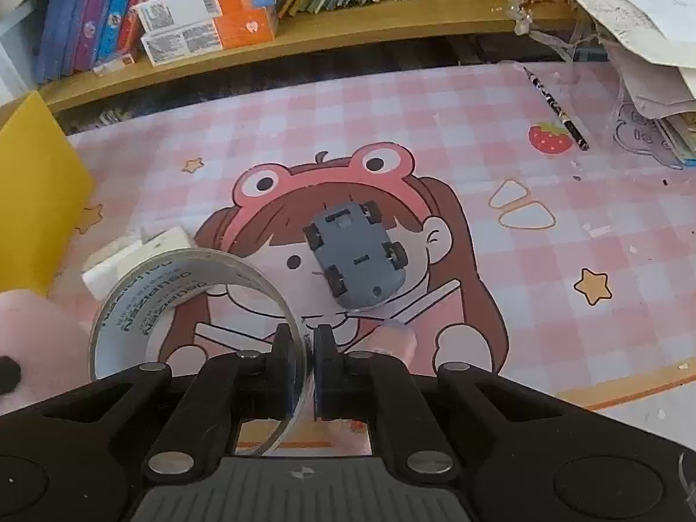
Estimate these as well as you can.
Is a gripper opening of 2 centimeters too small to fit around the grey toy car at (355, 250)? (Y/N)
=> Y
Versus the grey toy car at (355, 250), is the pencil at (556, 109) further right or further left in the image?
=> right
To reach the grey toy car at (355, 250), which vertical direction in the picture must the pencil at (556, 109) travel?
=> down
